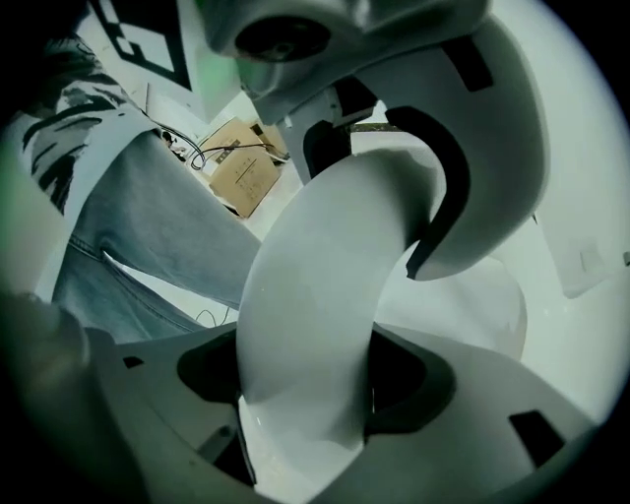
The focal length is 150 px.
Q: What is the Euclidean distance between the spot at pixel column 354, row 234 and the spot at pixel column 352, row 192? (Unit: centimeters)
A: 2.4 centimetres
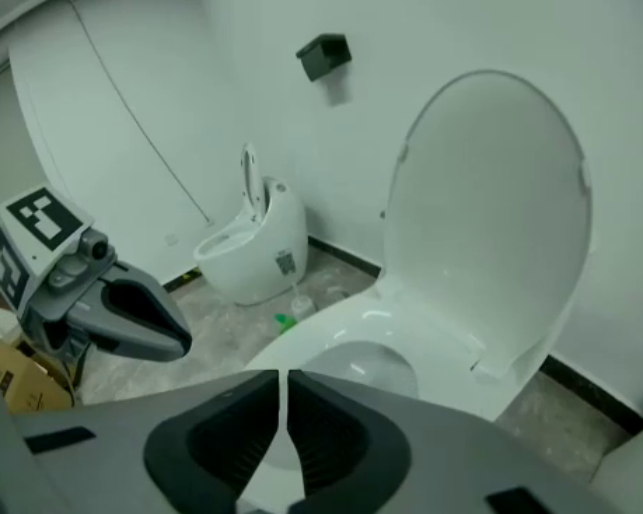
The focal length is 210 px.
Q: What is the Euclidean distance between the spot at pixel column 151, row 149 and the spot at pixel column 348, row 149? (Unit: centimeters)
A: 139.5 centimetres
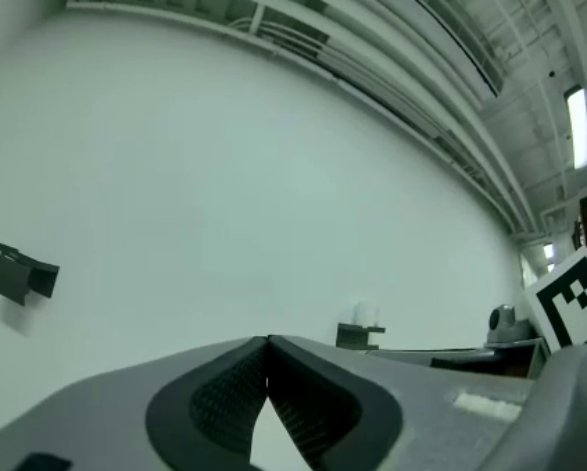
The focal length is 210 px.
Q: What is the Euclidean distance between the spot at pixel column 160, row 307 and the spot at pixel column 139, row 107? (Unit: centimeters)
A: 79.2 centimetres
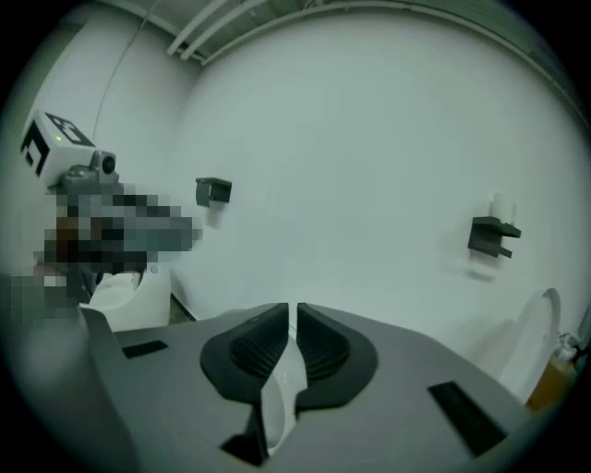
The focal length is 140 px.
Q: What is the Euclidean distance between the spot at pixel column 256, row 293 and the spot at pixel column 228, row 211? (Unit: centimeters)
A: 42.3 centimetres
